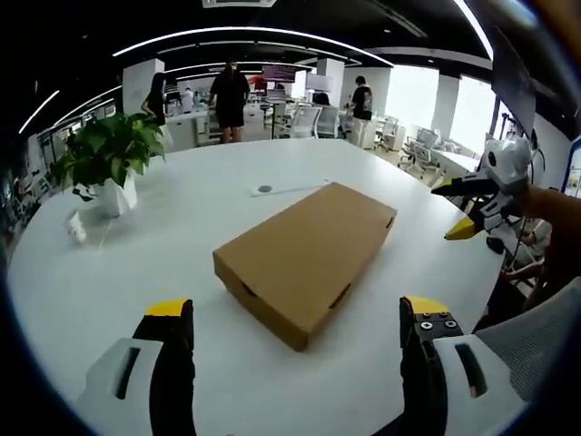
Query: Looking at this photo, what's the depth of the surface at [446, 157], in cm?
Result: 161.9 cm
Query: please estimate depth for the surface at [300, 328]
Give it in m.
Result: 0.160 m
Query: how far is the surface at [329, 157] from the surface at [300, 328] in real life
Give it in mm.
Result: 786 mm
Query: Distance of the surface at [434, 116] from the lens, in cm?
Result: 353.7 cm
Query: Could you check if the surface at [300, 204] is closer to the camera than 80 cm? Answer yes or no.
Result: yes
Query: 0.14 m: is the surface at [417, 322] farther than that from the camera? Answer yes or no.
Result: no
